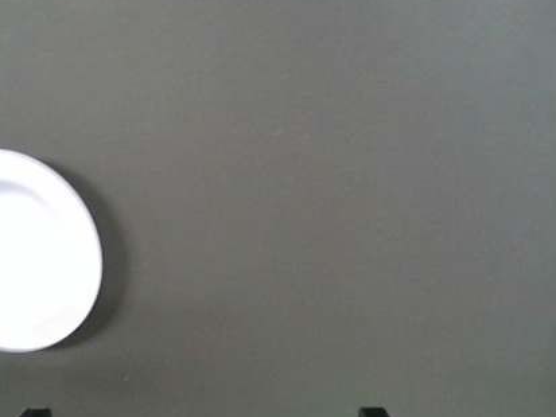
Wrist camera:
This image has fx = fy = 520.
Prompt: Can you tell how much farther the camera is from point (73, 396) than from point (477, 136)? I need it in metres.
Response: 0.077 metres.

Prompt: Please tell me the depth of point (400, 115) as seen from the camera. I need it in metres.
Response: 0.508 metres.

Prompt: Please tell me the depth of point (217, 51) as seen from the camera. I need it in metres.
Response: 0.507 metres.

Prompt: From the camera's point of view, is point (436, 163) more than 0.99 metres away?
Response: No.

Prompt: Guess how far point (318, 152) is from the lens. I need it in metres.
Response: 0.519 metres.

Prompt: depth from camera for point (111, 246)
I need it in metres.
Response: 0.550 metres.

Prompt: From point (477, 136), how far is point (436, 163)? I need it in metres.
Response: 0.043 metres.

